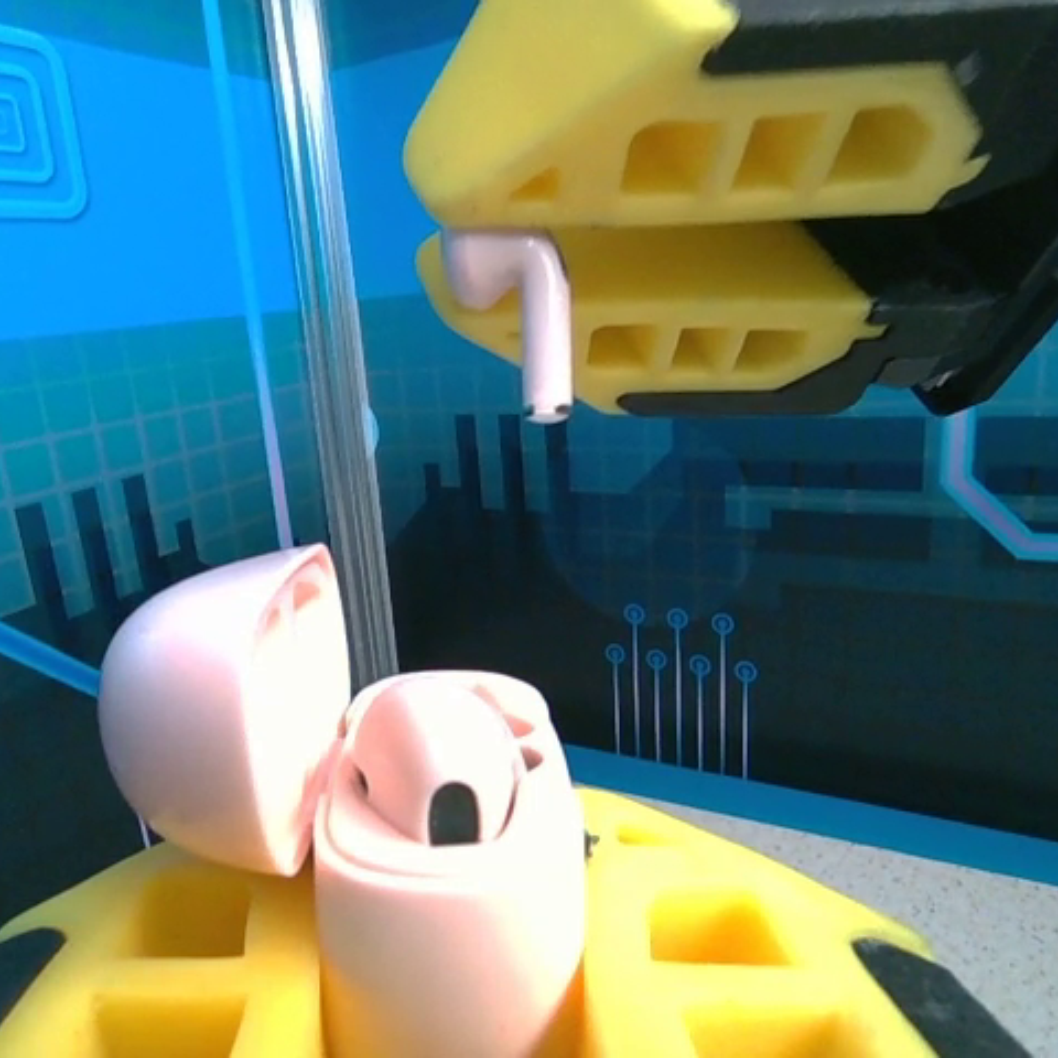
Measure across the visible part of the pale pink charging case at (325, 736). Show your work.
Physical size: about 4.2 cm
Edge pixels: (197, 576), (554, 1021)
Size in pixels = sqrt((554 - 197)^2 + (1021 - 576)^2) = 571 px
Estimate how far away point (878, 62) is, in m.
0.086
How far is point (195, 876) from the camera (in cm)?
6.6
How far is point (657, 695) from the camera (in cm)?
73.1
